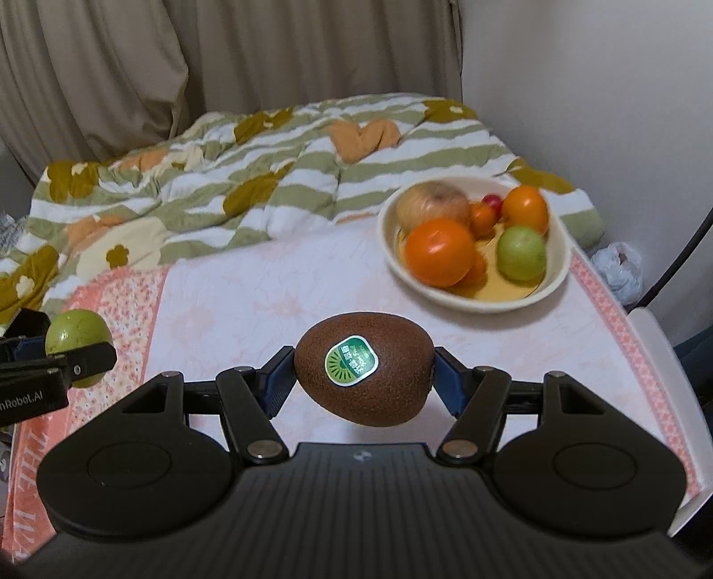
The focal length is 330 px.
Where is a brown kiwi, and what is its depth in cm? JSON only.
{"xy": [364, 374], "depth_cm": 11.5}
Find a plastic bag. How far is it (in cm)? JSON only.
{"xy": [621, 267], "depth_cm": 61.4}
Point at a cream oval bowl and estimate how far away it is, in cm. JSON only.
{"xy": [559, 276], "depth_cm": 26.2}
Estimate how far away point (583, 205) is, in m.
0.507
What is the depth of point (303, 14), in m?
0.974
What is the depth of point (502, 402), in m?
0.076
